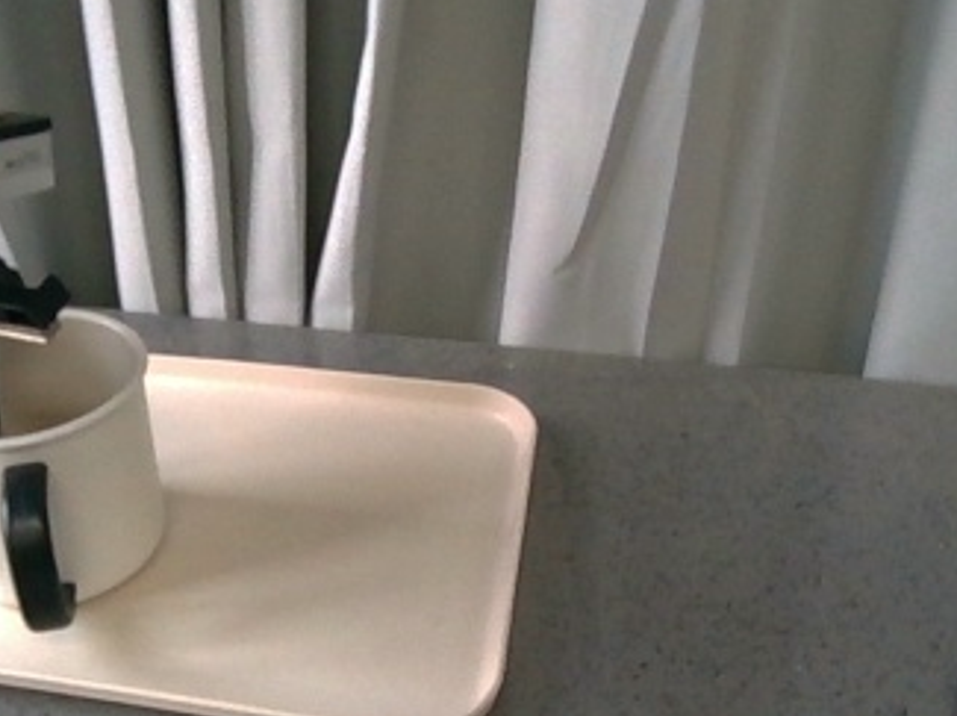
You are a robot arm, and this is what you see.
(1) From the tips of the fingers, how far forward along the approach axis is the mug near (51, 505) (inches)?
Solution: 10.7 inches.
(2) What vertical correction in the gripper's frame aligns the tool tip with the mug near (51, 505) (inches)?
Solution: 6.7 inches down.
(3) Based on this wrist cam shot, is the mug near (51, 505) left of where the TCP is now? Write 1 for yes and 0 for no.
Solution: 1
